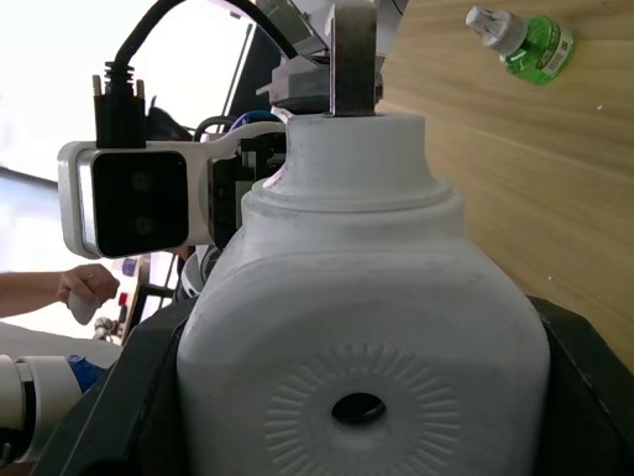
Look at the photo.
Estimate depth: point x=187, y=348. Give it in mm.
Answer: About 70 millimetres from the camera.
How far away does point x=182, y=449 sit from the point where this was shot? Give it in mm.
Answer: Roughly 74 millimetres from the viewpoint.
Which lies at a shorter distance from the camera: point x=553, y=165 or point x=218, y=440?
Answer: The nearer one is point x=218, y=440.
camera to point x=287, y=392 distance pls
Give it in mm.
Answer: The depth is 71 millimetres.
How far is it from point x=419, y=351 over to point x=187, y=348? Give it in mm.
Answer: ~34 millimetres
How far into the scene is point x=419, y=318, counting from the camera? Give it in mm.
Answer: Looks like 68 millimetres.
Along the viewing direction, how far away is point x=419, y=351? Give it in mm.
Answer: About 69 millimetres from the camera.
